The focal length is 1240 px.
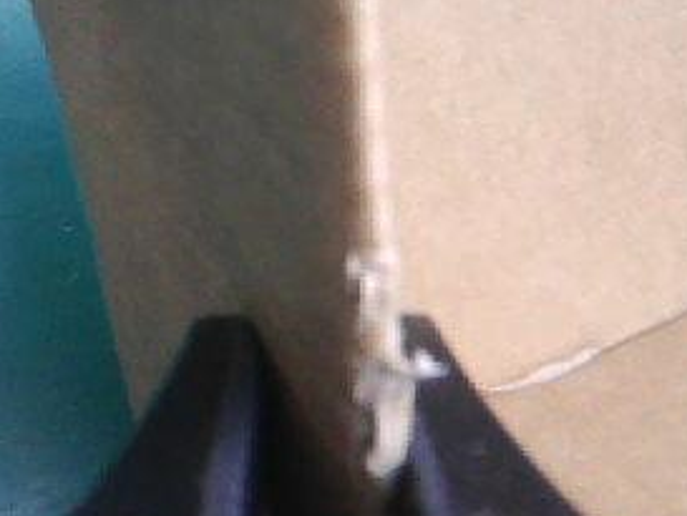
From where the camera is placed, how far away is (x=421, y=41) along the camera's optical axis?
183 millimetres

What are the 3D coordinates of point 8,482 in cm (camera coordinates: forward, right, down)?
(31.5, -8.2, 5.4)

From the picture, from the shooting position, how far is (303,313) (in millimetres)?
104

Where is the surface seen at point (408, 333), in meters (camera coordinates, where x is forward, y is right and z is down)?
(0.112, 0.006, 0.007)

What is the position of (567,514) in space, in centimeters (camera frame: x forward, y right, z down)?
(8.6, 1.5, 1.7)

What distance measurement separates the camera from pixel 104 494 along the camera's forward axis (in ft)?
0.287

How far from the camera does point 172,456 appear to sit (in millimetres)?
92

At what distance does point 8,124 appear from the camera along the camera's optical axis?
0.313 metres

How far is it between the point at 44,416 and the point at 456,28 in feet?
0.580

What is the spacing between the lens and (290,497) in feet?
0.403

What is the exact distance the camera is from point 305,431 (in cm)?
11.2

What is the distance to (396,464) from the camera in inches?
3.72

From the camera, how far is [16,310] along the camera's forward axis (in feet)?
1.032
